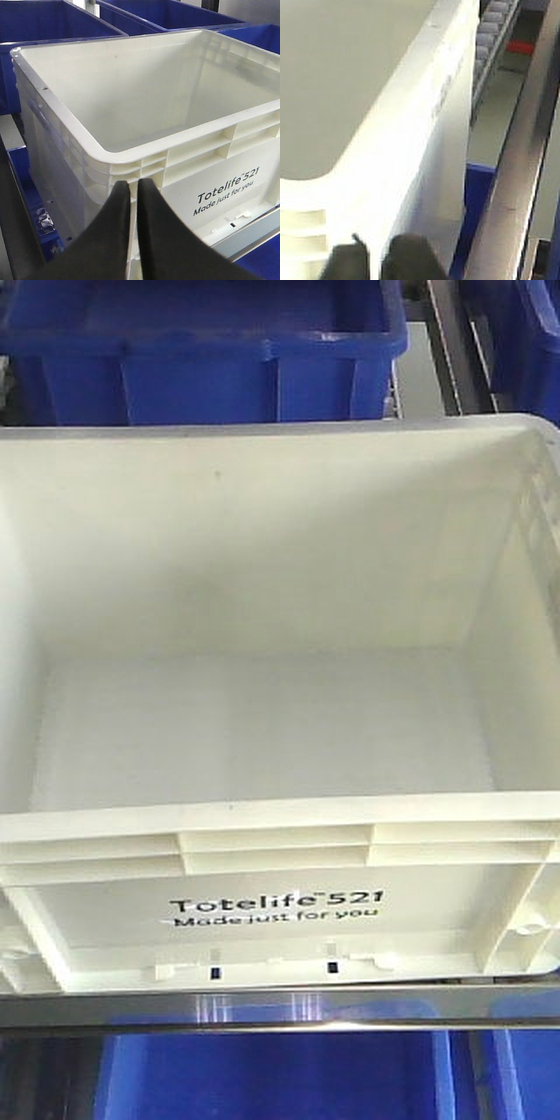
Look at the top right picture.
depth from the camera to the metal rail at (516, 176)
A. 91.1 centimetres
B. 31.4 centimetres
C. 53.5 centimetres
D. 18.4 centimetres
C
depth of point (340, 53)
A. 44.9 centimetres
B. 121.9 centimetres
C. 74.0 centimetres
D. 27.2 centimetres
A
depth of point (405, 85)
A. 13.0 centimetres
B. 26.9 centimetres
B
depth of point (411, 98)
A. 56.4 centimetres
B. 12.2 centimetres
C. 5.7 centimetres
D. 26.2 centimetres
D
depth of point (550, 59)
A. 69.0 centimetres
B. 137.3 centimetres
A
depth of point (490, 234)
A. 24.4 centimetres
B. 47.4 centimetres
B
